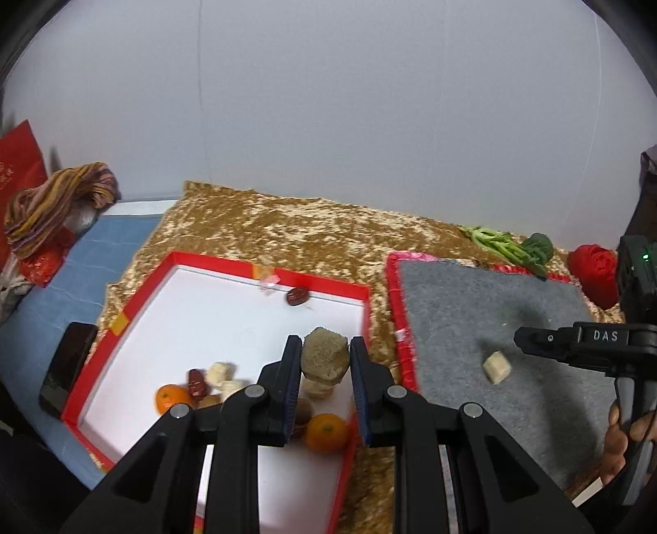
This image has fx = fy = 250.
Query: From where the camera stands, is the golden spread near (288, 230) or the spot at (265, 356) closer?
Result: The spot at (265, 356)
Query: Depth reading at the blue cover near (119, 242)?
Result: Roughly 346 mm
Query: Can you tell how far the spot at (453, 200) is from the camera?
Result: Roughly 413 mm
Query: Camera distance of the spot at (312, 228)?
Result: Roughly 378 mm
